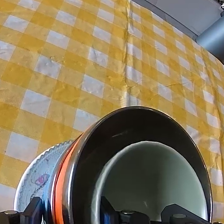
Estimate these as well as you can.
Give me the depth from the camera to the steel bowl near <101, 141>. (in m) 0.13
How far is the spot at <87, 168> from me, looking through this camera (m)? 0.12
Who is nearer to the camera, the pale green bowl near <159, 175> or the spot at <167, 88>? pale green bowl near <159, 175>
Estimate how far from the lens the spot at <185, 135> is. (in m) 0.17
